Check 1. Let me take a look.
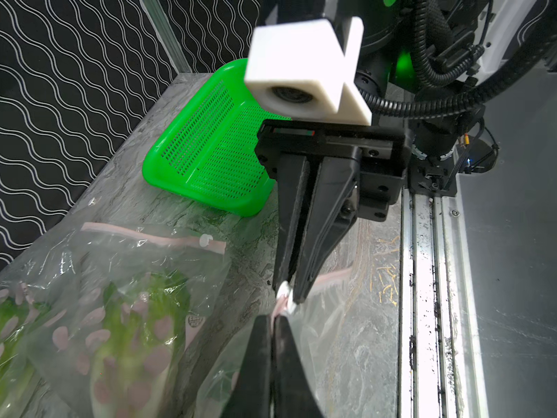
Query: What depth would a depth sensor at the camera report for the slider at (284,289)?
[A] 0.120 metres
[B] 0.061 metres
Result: [A] 0.120 metres
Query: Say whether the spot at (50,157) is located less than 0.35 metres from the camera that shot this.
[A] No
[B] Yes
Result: [A] No
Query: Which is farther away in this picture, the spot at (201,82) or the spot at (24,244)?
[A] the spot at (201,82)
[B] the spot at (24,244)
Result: [A] the spot at (201,82)
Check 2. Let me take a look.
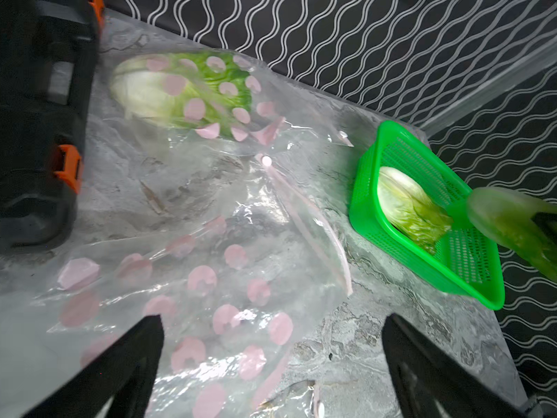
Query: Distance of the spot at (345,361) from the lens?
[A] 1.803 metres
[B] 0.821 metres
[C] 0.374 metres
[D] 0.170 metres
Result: [C] 0.374 metres
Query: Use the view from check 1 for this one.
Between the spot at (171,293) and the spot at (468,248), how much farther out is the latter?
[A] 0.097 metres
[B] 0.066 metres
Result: [B] 0.066 metres
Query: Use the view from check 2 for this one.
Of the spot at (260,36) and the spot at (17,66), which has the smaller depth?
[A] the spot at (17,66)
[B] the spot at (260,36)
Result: [A] the spot at (17,66)
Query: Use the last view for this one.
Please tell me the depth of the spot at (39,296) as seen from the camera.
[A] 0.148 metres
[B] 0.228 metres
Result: [B] 0.228 metres
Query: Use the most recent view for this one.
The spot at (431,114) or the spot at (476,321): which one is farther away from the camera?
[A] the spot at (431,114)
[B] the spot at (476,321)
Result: [A] the spot at (431,114)
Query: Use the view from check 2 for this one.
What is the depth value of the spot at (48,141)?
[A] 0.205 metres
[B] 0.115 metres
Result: [A] 0.205 metres
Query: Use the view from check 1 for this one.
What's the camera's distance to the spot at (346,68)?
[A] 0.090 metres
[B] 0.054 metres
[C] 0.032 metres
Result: [A] 0.090 metres
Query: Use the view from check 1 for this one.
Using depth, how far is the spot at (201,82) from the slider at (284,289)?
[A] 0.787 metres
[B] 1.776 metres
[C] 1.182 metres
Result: [A] 0.787 metres
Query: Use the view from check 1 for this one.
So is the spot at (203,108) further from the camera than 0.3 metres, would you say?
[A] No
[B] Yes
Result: [B] Yes
